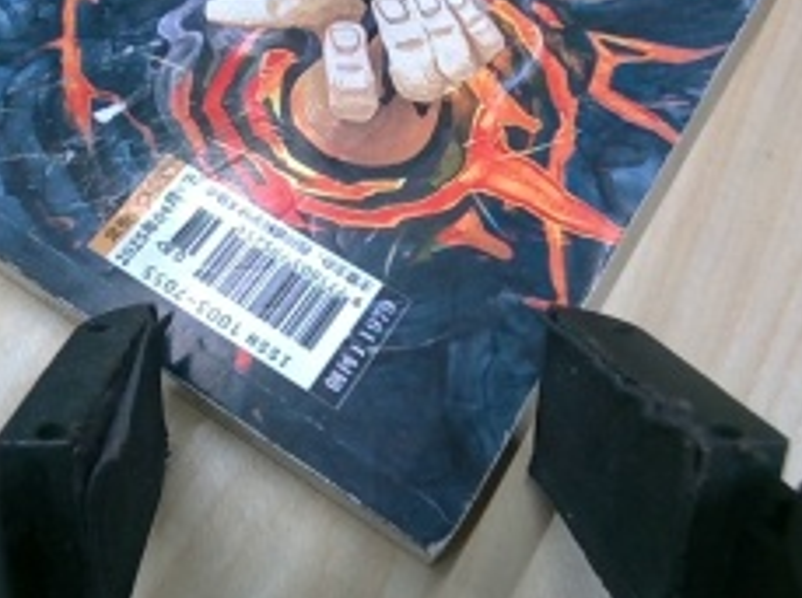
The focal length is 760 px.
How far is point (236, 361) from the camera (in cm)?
9.6
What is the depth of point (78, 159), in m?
0.11
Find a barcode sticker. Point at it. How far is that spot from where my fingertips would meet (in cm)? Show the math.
Where the fingertips would meet: pixel (355, 358), depth ≈ 11.4 cm
Barcode sticker: pixel (222, 260), depth ≈ 10.1 cm
Forward = object depth - fingertip depth = 10.1 - 11.4 = -1.3 cm
Right of the fingertips ≈ -1.9 cm
Down from the fingertips ≈ -1.4 cm
Straight-line distance = √(forward² + right² + down²) = √((-1.3)² + (-1.9)² + (-1.4)²) = 2.7 cm
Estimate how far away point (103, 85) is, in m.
0.12
